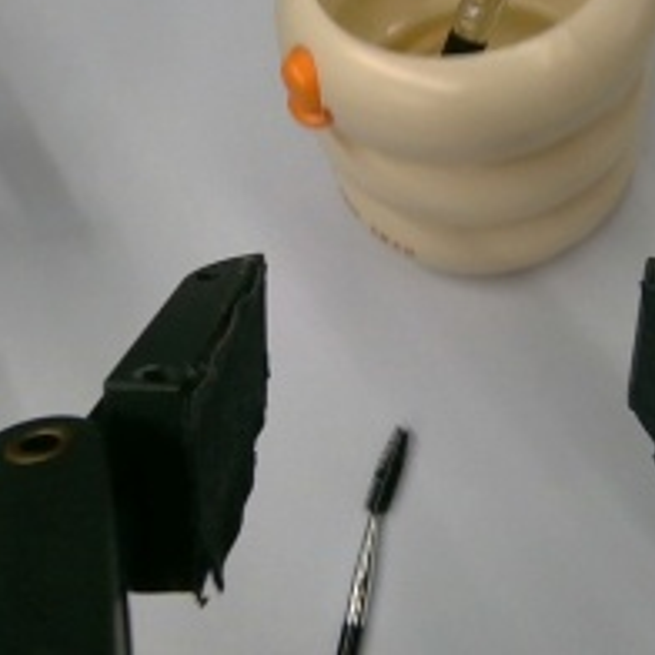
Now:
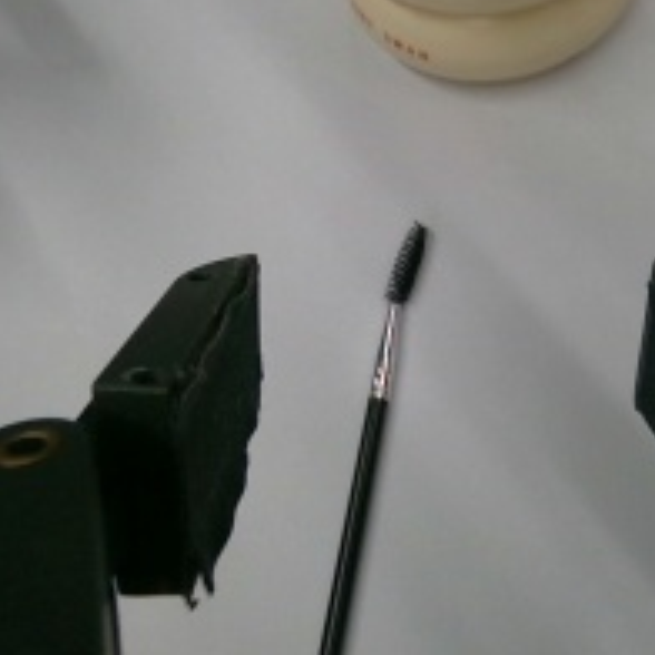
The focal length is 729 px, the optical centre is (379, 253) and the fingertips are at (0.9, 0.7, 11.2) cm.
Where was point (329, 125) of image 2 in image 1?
[317, 310]
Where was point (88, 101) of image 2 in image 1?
[79, 263]
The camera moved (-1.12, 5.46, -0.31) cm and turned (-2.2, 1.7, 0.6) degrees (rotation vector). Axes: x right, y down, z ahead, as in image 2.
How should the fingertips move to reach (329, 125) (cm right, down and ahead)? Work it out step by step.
Same point in image 1: (317, 310)
Lens distortion: small
Corrected for the turn = (317, 310) rotated by (2.2, -1.7, -0.6) degrees = (296, 283)
Parallax in y = 283 - 125 = 158 px
Pixels from centre = 283 - 253 = 30 px
Depth = (focal length · move down - pixels from centre · move ahead) / parallax = (729 · 5.46 - 30 · (-0.31)) / 158 = (3980.34 - (-9.3)) / 158 = 3989.64 / 158 = 25.3 cm
Right of the camera = (x - centre x) · depth / focal length = (329 - 379) · 25.3 / 729 = -1.7 cm
Down from the camera = (y - centre y) · depth / focal length = (125 - 253) · 25.3 / 729 = -4.4 cm
Offset = (right, down, depth) - fingertips = (-1.7, -4.4, 25.3) - (0.9, 0.7, 11.2) = (-2.6, -5.1, 14.1) cm
Between the fingers? no
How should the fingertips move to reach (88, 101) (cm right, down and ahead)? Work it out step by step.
Same point in image 1: (79, 263)
Lens distortion: small
Corrected for the turn = (79, 263) rotated by (2.2, -1.7, -0.6) degrees = (53, 238)
Parallax in y = 238 - 101 = 137 px
Pixels from centre = 238 - 253 = -15 px
Depth = (focal length · move down - pixels from centre · move ahead) / parallax = (729 · 5.46 - (-15) · (-0.31)) / 137 = (3980.34 - 4.65) / 137 = 3975.69 / 137 = 29.0 cm
Right of the camera = (x - centre x) · depth / focal length = (88 - 379) · 29.0 / 729 = -11.6 cm
Down from the camera = (y - centre y) · depth / focal length = (101 - 253) · 29.0 / 729 = -6.0 cm
Offset = (right, down, depth) - fingertips = (-11.6, -6.0, 29.0) - (0.9, 0.7, 11.2) = (-12.5, -6.7, 17.8) cm
Between the fingers? no
